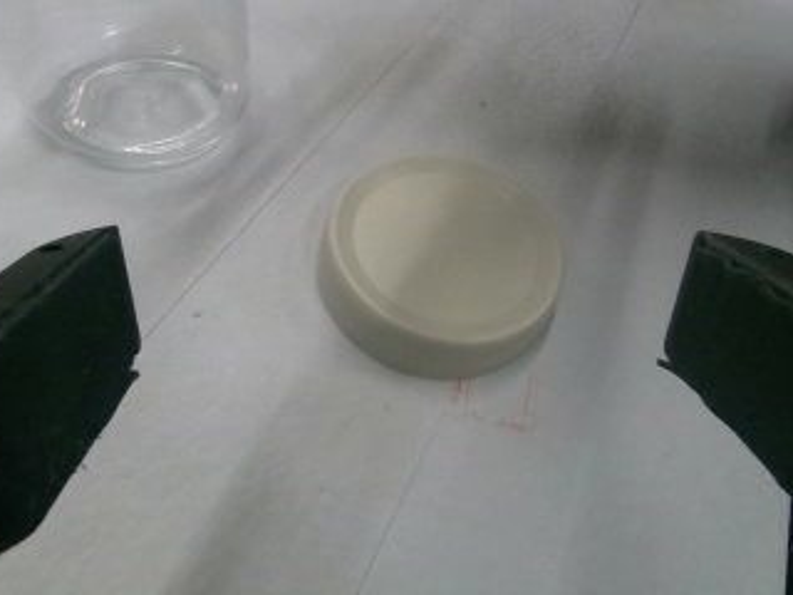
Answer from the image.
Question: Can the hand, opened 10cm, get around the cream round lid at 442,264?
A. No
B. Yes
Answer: B. Yes

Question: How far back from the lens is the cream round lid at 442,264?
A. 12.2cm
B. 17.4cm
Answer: B. 17.4cm

